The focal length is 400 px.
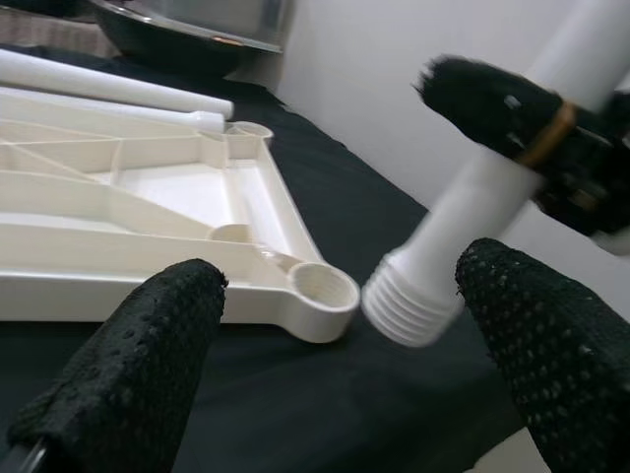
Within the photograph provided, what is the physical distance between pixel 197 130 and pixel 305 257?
0.258 meters

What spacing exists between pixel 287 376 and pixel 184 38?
2.618 feet

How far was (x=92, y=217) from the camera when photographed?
0.335m

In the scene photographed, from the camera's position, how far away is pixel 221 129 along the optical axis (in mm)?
541

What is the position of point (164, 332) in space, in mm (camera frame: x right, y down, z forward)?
(-26, 16, 68)

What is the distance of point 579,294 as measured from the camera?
2.84 inches

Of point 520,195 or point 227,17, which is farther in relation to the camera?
point 227,17

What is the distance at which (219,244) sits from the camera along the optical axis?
12.06 inches

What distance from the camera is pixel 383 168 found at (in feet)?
2.459

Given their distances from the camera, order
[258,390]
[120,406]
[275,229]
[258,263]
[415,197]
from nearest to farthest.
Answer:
[120,406] < [258,390] < [258,263] < [275,229] < [415,197]

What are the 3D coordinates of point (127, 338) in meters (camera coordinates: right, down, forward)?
(-0.030, 0.016, 0.063)

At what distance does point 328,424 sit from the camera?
25.5 centimetres

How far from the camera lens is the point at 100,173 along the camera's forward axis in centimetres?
41.1

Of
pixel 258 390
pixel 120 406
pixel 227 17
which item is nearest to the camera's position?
pixel 120 406

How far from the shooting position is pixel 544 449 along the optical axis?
0.233ft

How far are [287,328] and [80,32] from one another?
0.904 m

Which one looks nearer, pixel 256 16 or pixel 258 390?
pixel 258 390

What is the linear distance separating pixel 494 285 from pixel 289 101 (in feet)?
3.037

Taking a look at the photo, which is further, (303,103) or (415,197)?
(303,103)

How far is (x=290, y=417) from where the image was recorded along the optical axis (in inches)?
9.84

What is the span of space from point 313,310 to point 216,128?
0.341 m

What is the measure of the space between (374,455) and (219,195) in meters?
0.320

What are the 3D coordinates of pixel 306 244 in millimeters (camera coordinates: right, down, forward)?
(-12, 8, 379)
